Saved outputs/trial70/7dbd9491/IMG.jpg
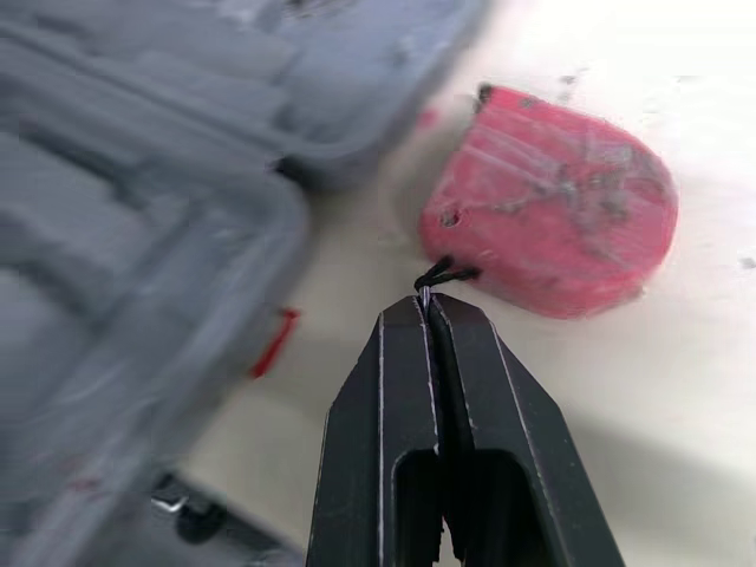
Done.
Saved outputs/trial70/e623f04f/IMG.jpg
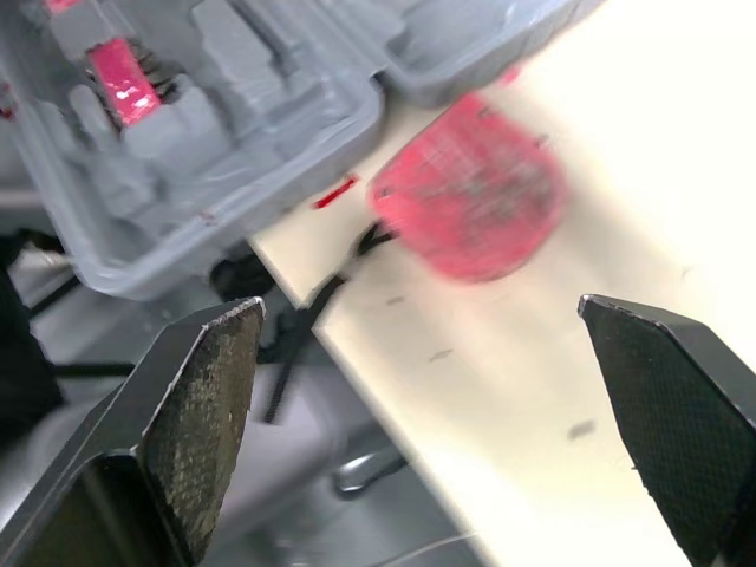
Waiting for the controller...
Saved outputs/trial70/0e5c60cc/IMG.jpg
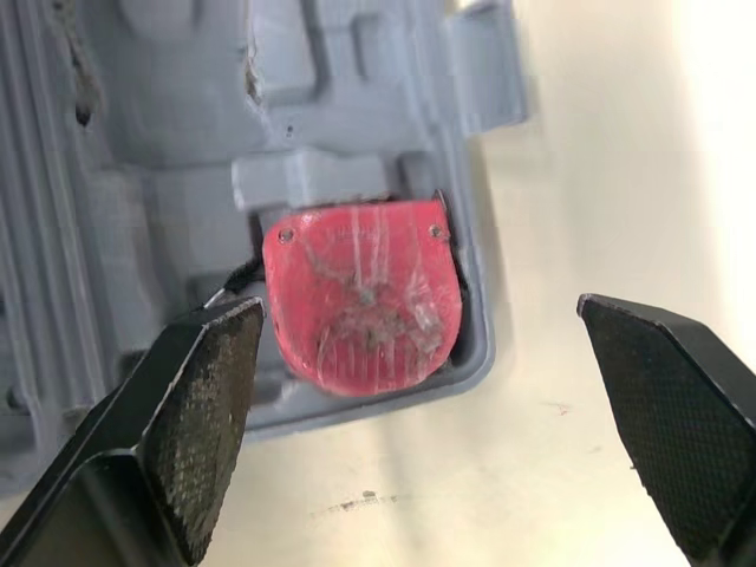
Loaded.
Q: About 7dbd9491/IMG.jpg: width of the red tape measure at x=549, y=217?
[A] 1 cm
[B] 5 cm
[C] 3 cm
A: [B] 5 cm
